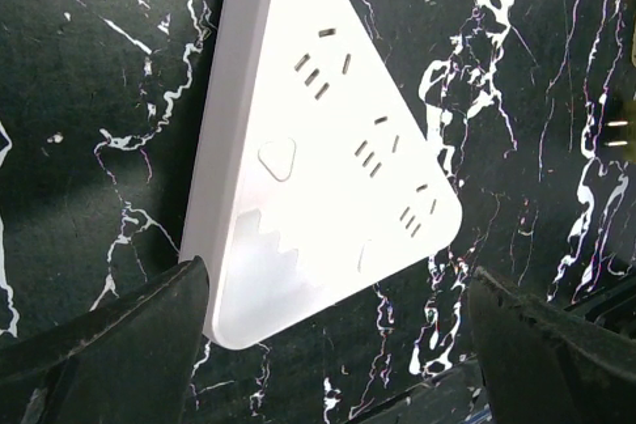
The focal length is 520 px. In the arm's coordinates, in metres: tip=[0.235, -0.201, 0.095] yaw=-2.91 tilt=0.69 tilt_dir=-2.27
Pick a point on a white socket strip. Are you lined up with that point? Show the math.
White socket strip: at (322, 194)
Going straight down, the gripper lands at: (278, 218)
Error right in the image ≈ 0.019 m
Error up in the image ≈ 0.003 m
Image right, in the arm's axes = (cos(yaw), sin(yaw)) = (cos(-2.91), sin(-2.91)) = (-0.973, -0.230)
Image up, in the arm's axes = (-sin(yaw), cos(yaw)) = (0.230, -0.973)
Move = error right × image right + error up × image up = 0.019 × (-0.973, -0.230) + 0.003 × (0.230, -0.973) = (-0.018, -0.007) m
Goal = tip + move = (0.235, -0.201) + (-0.018, -0.007) = (0.217, -0.208) m
Length of the move = √((-0.018)² + (-0.007)²) = 0.019 m
Lined up (within 0.02 m)? 0.019 < 0.02, so yes
